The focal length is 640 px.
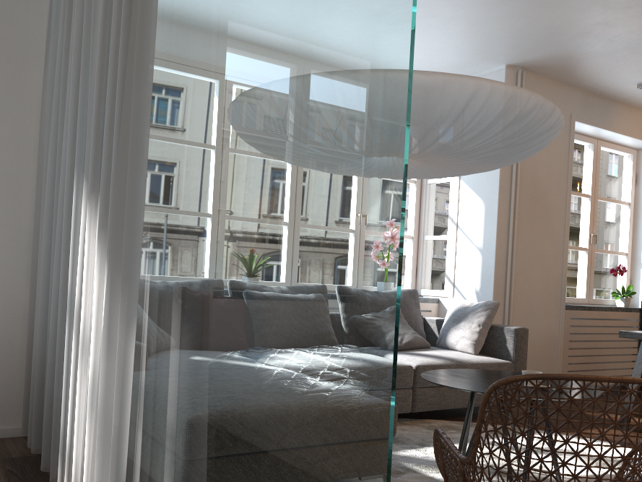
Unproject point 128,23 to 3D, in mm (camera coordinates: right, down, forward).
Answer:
(-610, -689, 2062)

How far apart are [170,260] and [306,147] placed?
77 cm

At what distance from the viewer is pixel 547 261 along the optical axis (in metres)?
5.71

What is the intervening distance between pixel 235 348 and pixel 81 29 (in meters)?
1.76

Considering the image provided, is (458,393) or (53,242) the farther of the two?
(458,393)

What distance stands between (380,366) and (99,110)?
1.66 metres

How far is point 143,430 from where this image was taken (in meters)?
2.00

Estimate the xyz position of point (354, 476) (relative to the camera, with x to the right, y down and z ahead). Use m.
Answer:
(0.06, 0.40, 1.08)

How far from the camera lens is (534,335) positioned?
5591 mm

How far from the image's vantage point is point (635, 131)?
6.47m

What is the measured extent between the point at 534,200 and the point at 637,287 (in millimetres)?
2038

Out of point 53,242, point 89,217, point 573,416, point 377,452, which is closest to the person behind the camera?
point 377,452

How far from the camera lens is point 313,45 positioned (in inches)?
51.4

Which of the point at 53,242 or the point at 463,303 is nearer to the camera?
the point at 53,242

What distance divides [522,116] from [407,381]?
6.94ft

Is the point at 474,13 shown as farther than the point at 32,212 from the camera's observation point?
Yes

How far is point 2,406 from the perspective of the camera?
128 inches

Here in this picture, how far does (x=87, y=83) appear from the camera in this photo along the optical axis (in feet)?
8.12

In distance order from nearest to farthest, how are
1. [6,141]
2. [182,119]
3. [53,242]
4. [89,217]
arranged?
[182,119] → [89,217] → [53,242] → [6,141]

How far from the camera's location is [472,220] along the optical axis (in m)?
5.59

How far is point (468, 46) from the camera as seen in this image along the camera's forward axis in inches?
200

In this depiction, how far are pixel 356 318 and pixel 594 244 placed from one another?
6.00m

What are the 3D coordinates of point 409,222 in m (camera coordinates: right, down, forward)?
(4.60, -0.93, 33.58)
